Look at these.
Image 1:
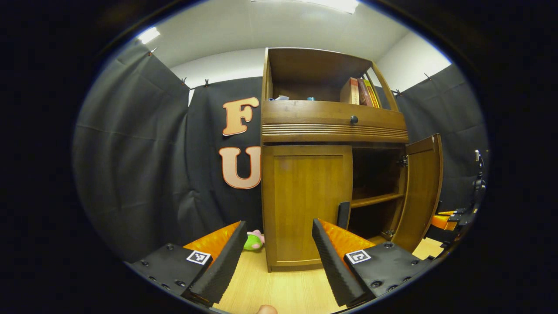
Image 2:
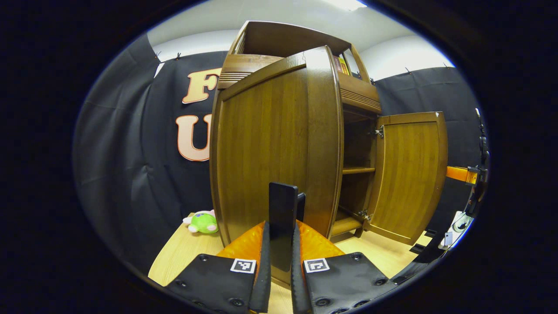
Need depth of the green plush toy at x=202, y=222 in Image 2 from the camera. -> roughly 525 millimeters
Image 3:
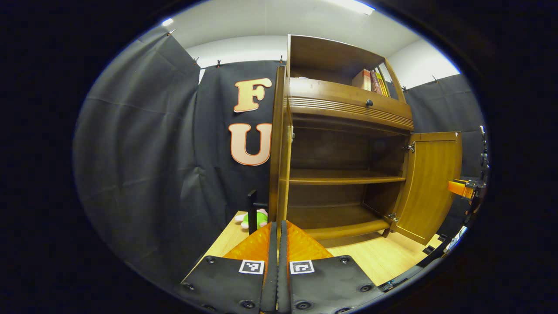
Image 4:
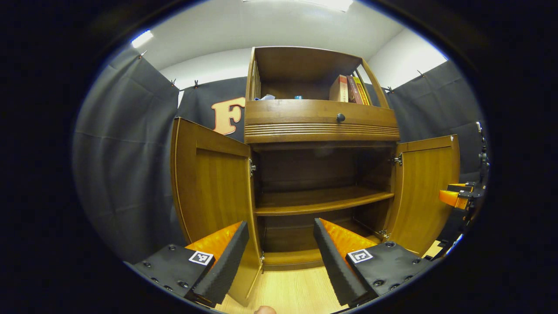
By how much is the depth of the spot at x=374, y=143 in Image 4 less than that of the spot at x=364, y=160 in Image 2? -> 112 millimeters
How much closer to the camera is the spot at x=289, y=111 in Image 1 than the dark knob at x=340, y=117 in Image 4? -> 61 millimeters
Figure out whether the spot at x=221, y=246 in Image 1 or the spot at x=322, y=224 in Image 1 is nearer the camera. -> the spot at x=221, y=246 in Image 1
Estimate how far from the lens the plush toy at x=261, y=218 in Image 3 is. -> roughly 696 millimeters
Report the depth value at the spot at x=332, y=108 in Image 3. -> roughly 400 millimeters
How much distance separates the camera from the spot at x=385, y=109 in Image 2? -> roughly 1040 millimeters
